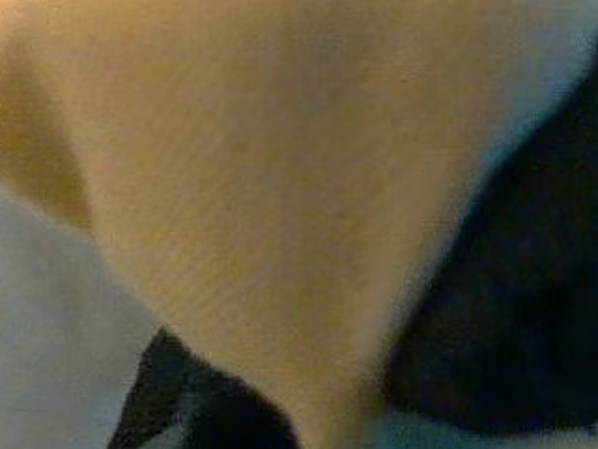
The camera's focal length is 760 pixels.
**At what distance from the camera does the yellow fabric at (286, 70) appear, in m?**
0.050 m.

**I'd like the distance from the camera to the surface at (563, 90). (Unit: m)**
0.050 m.

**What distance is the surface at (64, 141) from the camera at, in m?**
0.058 m.

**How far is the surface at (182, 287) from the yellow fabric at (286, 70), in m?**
0.018 m.

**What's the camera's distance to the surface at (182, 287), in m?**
0.057 m.

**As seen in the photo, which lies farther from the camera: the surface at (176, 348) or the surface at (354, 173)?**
The surface at (176, 348).

